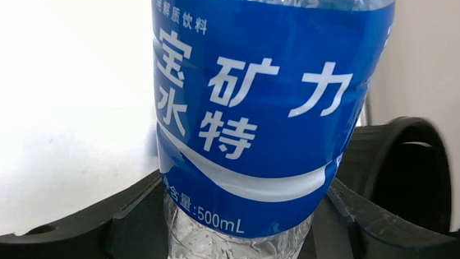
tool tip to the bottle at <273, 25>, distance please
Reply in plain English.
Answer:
Straight-line range from the fingertips to the bottle at <273, 25>: 9.2 cm.
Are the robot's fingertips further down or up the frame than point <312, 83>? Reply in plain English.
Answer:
In the frame, the robot's fingertips appear further down.
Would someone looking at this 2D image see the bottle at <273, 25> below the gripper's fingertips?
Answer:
No.
